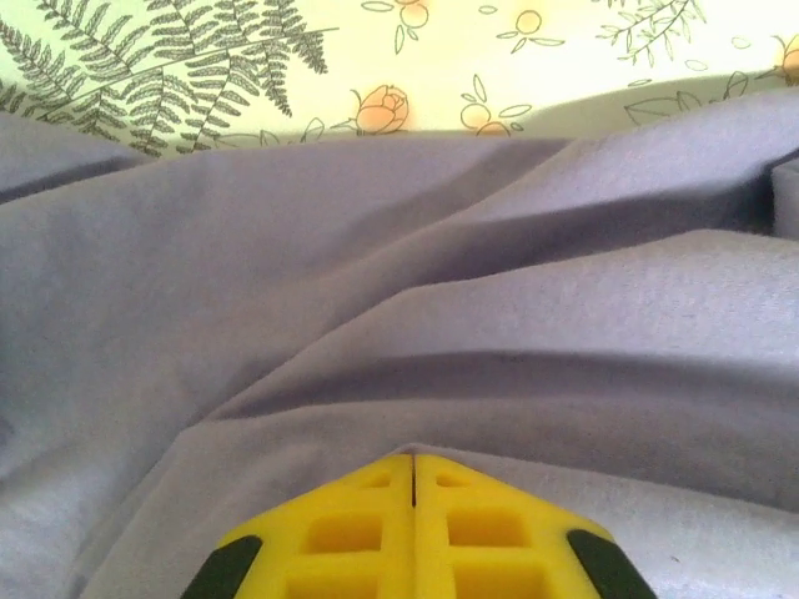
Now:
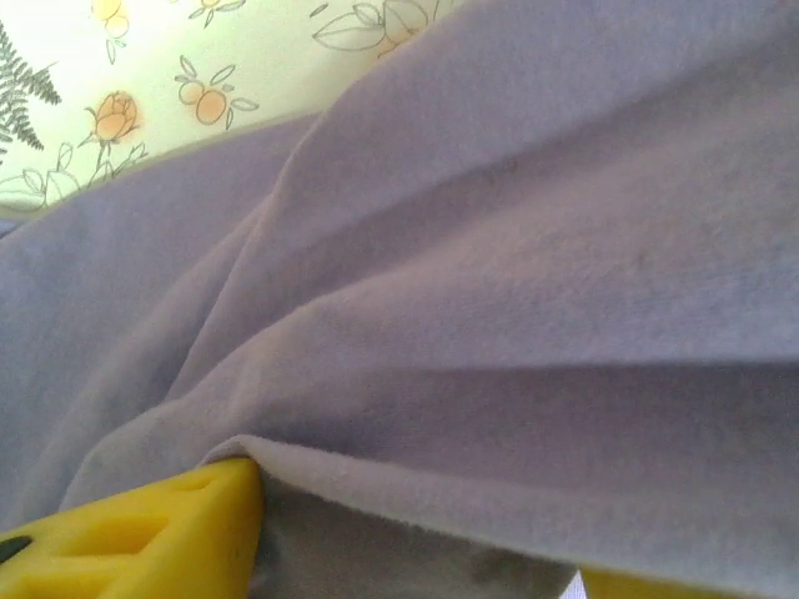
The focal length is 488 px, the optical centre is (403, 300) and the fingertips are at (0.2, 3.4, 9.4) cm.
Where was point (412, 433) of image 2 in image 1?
out of view
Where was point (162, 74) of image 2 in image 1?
[449, 85]
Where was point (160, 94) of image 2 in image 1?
[440, 105]
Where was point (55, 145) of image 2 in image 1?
[306, 117]
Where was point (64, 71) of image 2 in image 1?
[340, 42]
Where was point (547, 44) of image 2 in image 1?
out of view
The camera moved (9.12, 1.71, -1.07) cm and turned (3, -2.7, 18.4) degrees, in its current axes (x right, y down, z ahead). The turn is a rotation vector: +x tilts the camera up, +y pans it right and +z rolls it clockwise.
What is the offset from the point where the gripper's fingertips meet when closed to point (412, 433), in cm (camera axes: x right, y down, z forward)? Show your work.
Match in image 1: out of view, so can't triangulate
Estimated depth ≈ 8.2 cm
Right of the camera = (x - centre x) · depth / focal length = (412 - 403) · 8.2 / 488 = 0.2 cm
Down from the camera = (y - centre y) · depth / focal length = (433 - 300) · 8.2 / 488 = 2.2 cm
Offset = (right, down, depth) - fingertips = (0.2, 2.2, 8.2) - (0.2, 3.4, 9.4) = (0.0, -1.2, -1.2) cm
Between the fingers? maybe
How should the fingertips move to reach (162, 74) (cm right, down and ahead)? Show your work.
Match in image 1: (449, 85)
Lens distortion: small
With the camera's turn undone = (449, 85) rotated by (-3, 2.7, -18.4) degrees = (406, 107)
Shift in x = 406 - 162 = 244 px
Pixels from centre = 406 - 403 = 3 px
Depth = (focal length · move right - pixels from centre · move ahead) / shift = (488 · 9.12 - 3 · (-1.07)) / 244 = (4450.56 - (-3.21)) / 244 = 4453.77 / 244 = 18.3 cm
Right of the camera = (x - centre x) · depth / focal length = (162 - 403) · 18.3 / 488 = -9.0 cm
Down from the camera = (y - centre y) · depth / focal length = (74 - 300) · 18.3 / 488 = -8.5 cm
Offset = (right, down, depth) - fingertips = (-9.0, -8.5, 18.3) - (0.2, 3.4, 9.4) = (-9.2, -11.9, 8.9) cm
Between the fingers? no
